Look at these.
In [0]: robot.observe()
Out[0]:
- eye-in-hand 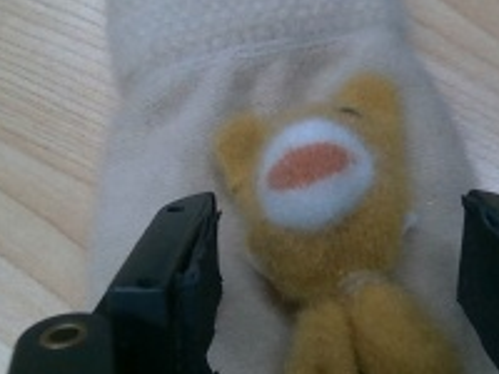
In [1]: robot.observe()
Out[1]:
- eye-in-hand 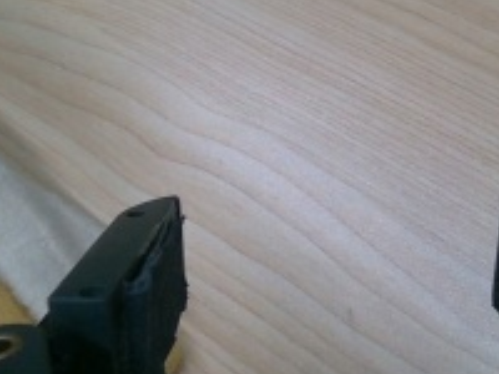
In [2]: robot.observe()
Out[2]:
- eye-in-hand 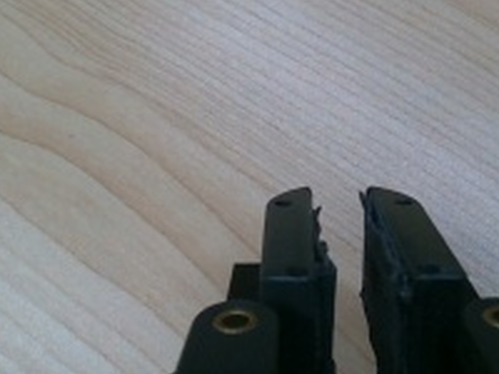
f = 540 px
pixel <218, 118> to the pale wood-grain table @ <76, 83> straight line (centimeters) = 4.5
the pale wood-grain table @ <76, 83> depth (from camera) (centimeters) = 16.4
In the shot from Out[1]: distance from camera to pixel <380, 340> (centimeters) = 16.5
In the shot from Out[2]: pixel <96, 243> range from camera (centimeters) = 14.5
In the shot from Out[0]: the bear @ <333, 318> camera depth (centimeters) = 9.3
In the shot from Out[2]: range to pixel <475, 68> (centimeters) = 14.3
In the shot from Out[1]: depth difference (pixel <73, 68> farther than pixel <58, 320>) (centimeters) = 17.5
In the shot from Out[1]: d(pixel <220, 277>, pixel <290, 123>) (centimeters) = 6.8
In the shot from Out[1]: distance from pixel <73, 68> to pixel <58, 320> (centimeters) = 19.5
